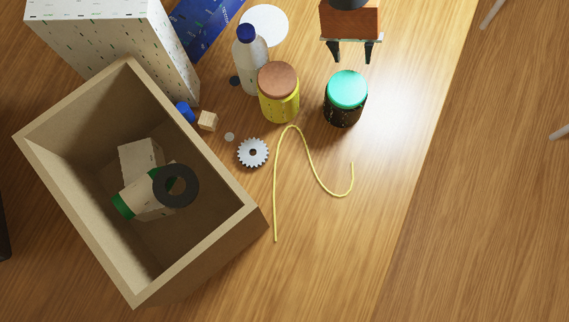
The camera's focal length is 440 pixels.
How far is it from the coaster at pixel (268,23) over to the gear at pixel (250,147)? (Unit: inches) A rough figure will do. Just the number.

11

How far is it from the jar at pixel (345,98) over to the bottle at pixel (139,194)? (Unit: inches) A rough figure will do. Just the number.

14

What's the camera depth reading for the bottle at pixel (139,194)? (Unit: inches) A rough figure will do. Just the number.

27

How far off is the surface at (292,114) from the surface at (207,259)? (Unit: inches) A rough figure will do. Just the number.

13

From where this photo was taken, how far away is the surface at (185,227)? (Unit: inches) A rough figure will do. Just the number.

31

depth from camera for the coaster at pixel (268,23)
(Unit: inches) A rough figure will do. Just the number.

35

how far is it the surface at (113,160) to the surface at (506,98)
(Unit: inches) A rough figure will do. Just the number.

64

